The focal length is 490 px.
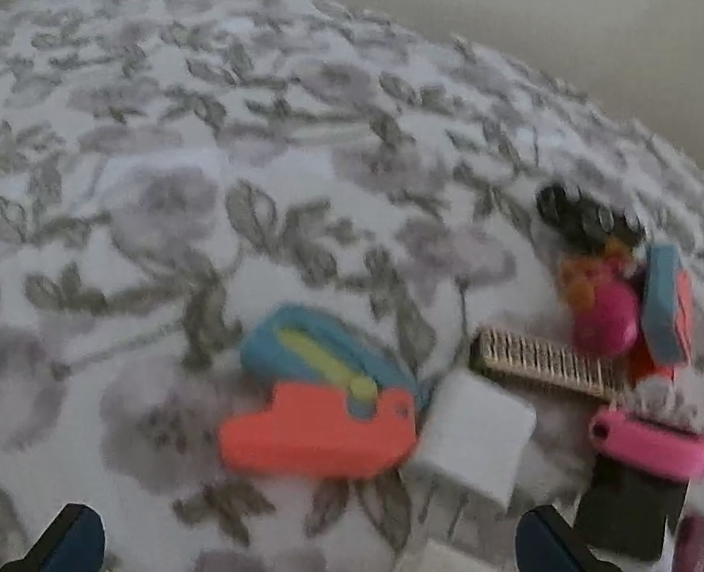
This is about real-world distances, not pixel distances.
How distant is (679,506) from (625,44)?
485 mm

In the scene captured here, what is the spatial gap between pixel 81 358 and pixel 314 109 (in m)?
0.23

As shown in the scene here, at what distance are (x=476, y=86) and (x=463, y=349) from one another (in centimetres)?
28.1

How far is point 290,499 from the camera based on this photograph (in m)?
0.17

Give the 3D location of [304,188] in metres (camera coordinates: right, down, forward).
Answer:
(-0.026, -0.055, 0.269)

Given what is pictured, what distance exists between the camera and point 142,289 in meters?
0.21

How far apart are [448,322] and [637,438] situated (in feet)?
0.34

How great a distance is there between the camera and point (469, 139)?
13.24 inches

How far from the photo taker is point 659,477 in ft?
0.55

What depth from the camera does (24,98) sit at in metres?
0.30

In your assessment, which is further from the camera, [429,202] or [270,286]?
[429,202]

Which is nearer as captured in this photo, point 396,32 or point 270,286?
point 270,286

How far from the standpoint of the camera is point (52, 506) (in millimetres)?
143

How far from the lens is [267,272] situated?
0.23 meters

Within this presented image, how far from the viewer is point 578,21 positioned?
0.44m

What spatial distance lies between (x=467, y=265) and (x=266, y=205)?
0.363 ft

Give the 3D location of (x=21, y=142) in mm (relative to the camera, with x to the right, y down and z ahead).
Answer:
(-219, -109, 270)

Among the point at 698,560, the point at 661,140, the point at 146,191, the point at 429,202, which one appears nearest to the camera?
the point at 698,560

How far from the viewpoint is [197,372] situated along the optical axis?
0.19 meters

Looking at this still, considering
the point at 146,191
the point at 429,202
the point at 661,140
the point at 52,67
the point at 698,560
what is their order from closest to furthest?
1. the point at 698,560
2. the point at 146,191
3. the point at 429,202
4. the point at 52,67
5. the point at 661,140

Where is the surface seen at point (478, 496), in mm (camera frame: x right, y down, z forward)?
(46, 72, 157)

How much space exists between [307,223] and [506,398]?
0.13 m

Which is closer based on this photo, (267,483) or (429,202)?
(267,483)
